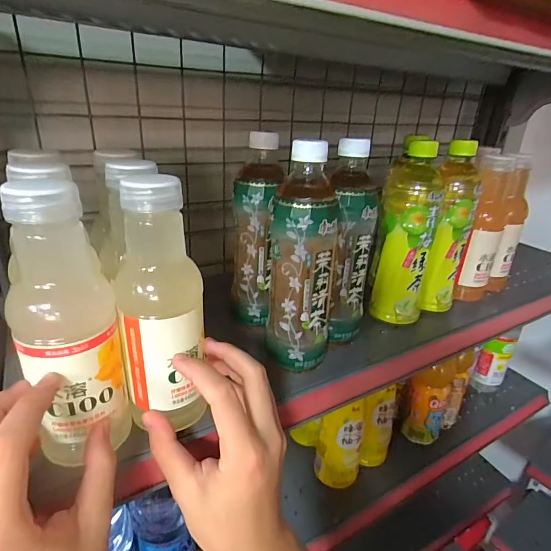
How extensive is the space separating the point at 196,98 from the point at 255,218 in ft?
0.926

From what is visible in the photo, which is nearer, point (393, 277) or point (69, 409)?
point (69, 409)

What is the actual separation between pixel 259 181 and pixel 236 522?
0.292m

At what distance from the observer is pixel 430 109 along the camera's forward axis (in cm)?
69.3

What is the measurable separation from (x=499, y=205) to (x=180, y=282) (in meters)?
0.442

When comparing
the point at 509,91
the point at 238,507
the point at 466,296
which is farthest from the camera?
the point at 509,91

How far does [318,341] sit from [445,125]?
59.1 cm

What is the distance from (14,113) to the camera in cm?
45.9

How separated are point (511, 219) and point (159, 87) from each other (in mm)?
549

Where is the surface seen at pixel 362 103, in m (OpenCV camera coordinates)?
(0.143, -0.283, 0.617)

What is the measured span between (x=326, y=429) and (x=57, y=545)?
1.310 ft

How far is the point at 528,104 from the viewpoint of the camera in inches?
28.40

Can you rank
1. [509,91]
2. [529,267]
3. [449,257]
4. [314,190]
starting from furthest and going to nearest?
[509,91] > [529,267] > [449,257] > [314,190]

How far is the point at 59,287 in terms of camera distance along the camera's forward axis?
0.778 ft

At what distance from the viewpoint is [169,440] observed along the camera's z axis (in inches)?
11.01

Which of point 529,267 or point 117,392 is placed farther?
point 529,267

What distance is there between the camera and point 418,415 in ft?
2.045

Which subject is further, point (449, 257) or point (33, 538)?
point (449, 257)

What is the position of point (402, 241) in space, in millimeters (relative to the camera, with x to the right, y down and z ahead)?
(146, -39, 430)

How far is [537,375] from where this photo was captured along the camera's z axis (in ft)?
4.081

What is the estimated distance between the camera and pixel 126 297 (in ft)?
0.870

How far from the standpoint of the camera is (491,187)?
50.3 cm

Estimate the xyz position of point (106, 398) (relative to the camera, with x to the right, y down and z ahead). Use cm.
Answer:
(-12.0, 8.7, 26.6)
